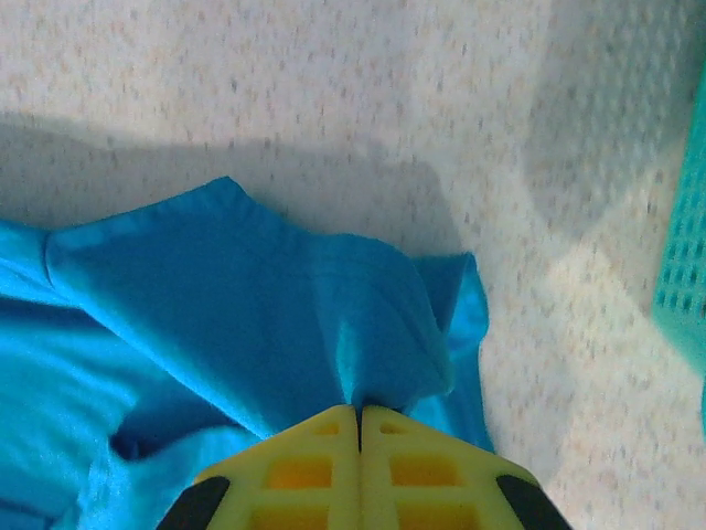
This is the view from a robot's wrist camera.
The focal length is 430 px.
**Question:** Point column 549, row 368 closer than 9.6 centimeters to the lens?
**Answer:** No.

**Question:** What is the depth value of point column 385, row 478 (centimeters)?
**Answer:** 6.2 centimeters.

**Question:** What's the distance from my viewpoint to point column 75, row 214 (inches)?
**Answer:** 9.7 inches.

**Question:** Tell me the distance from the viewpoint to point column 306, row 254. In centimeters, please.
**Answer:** 22.2 centimeters.

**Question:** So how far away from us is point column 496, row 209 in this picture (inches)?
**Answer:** 8.5 inches.

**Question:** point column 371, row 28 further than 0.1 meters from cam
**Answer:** Yes.

